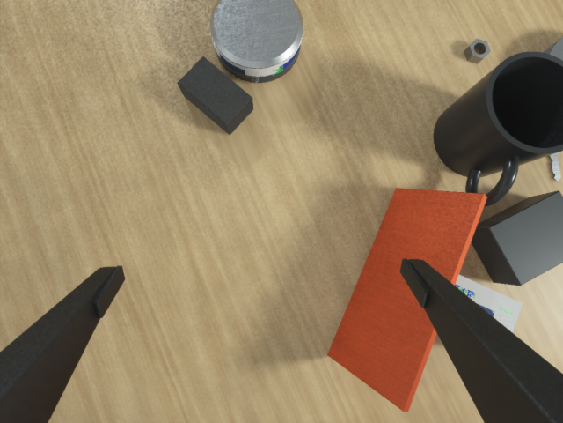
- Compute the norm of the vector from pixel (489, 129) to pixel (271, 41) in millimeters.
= 195
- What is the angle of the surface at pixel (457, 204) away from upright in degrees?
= 32
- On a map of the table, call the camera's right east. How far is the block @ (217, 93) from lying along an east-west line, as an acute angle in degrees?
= 41
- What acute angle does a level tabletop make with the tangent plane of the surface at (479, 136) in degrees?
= 89
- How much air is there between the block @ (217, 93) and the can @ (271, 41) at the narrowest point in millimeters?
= 11
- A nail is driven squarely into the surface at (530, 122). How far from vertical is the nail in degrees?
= 89
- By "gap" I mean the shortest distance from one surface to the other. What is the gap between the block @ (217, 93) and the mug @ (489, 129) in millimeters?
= 179
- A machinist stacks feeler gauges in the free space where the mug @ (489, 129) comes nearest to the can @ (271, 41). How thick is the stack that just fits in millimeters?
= 151
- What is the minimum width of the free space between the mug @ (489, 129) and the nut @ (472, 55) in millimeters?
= 41
